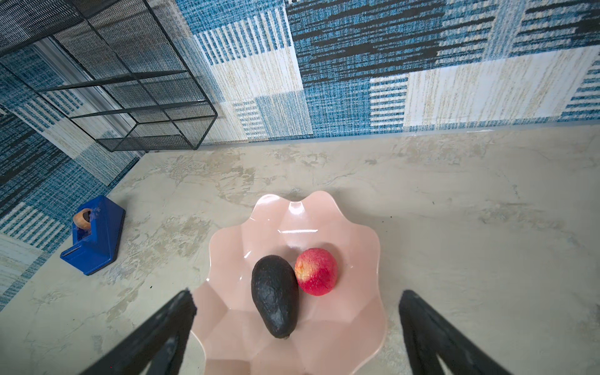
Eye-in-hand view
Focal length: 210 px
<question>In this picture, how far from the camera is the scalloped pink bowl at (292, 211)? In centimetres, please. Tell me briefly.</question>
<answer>It's about 35.9 cm away.</answer>
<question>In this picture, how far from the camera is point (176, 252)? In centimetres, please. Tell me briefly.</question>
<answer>It's about 42.2 cm away.</answer>
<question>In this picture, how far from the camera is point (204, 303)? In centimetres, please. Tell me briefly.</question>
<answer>It's about 28.3 cm away.</answer>
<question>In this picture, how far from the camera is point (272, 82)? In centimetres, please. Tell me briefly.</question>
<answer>It's about 49.2 cm away.</answer>
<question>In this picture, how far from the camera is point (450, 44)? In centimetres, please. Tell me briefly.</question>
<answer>It's about 35.8 cm away.</answer>
